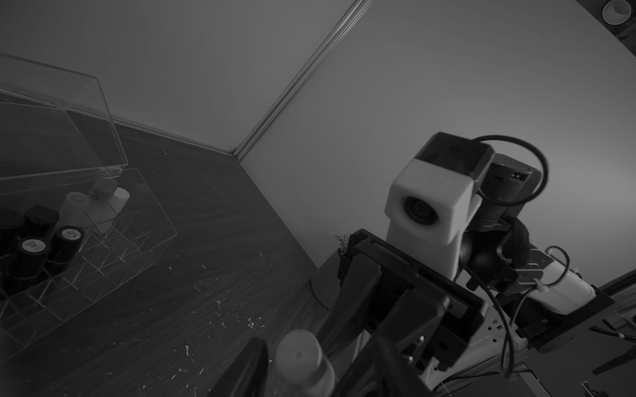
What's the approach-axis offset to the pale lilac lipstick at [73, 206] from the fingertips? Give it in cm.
approx. 14.5cm
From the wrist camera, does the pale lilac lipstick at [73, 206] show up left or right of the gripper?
left
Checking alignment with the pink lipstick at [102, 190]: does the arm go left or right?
left
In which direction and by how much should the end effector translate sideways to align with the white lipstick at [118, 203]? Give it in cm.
24.6cm to the left
